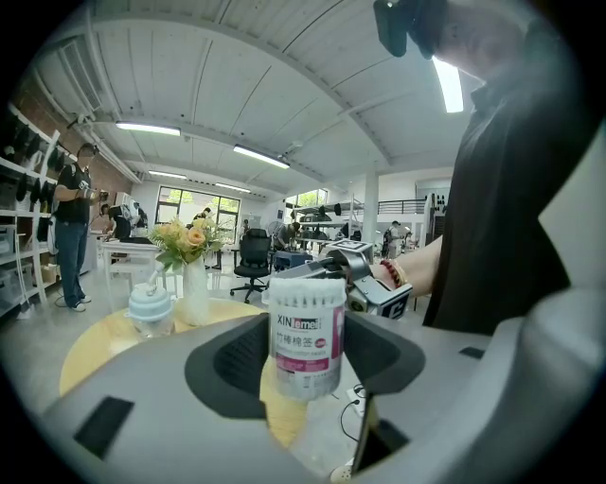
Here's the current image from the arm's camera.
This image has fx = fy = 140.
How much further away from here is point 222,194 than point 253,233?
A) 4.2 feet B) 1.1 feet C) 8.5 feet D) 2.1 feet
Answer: C
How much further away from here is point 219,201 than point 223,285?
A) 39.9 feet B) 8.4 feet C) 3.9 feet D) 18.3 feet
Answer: B
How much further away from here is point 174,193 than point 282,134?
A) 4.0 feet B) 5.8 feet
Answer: B
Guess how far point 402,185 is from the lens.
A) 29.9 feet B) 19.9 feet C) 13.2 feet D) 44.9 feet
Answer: C
